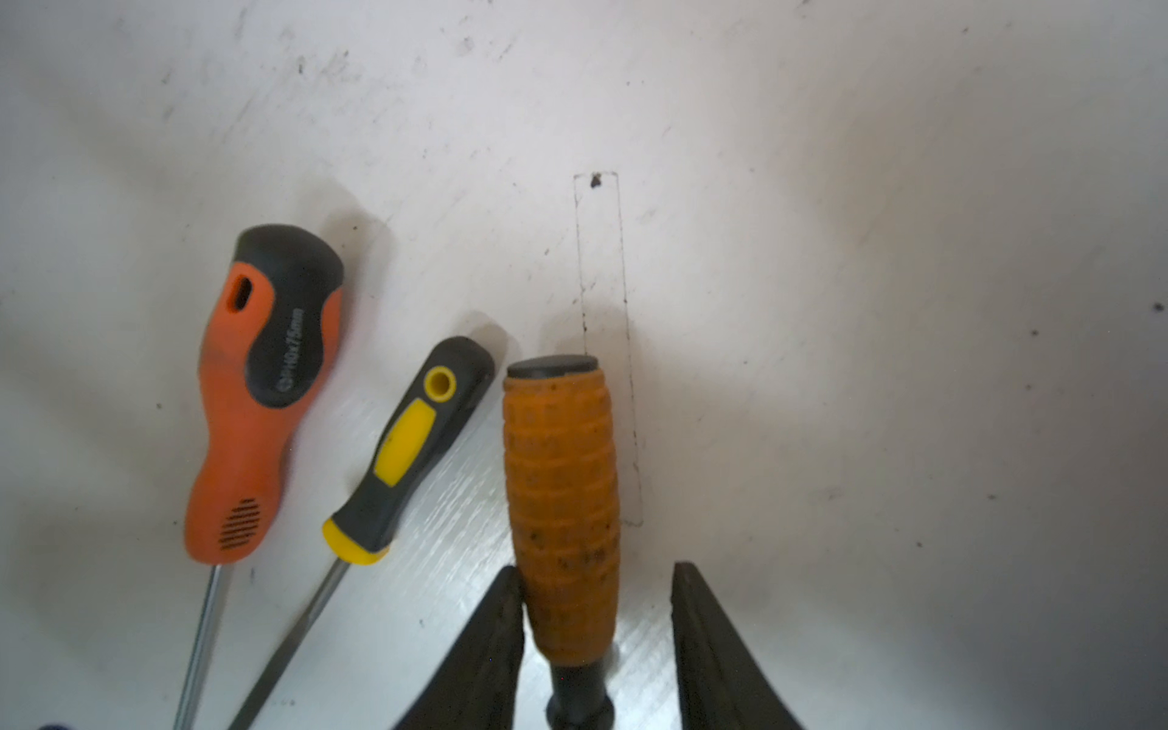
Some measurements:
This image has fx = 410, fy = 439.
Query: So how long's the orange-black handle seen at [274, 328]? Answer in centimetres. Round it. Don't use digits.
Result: Eight centimetres
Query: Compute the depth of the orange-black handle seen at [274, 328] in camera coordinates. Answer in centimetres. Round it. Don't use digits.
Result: Ten centimetres
